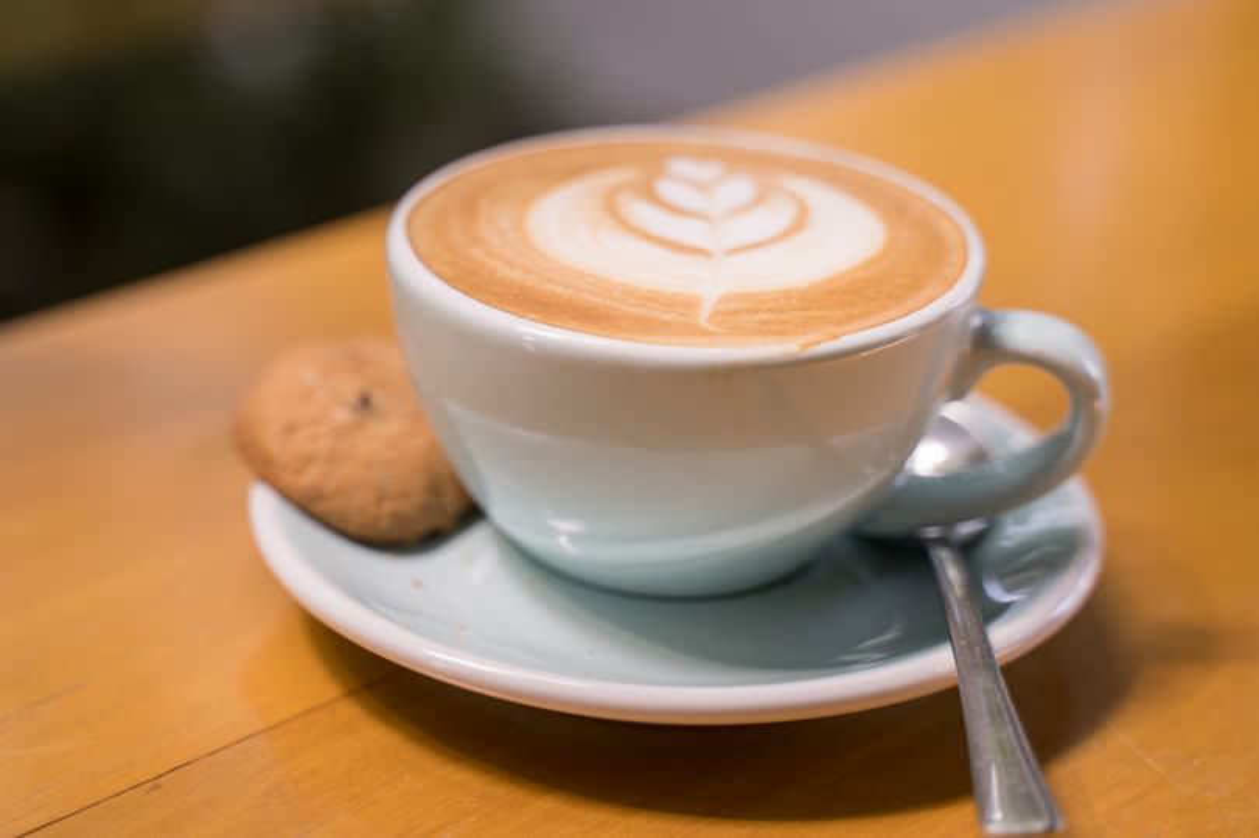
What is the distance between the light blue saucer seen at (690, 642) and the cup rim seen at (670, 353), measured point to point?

6 cm

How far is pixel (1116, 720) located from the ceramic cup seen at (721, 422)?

9 cm

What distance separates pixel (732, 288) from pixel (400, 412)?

8 cm

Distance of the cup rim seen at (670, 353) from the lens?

31 cm

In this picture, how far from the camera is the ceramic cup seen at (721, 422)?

32 cm

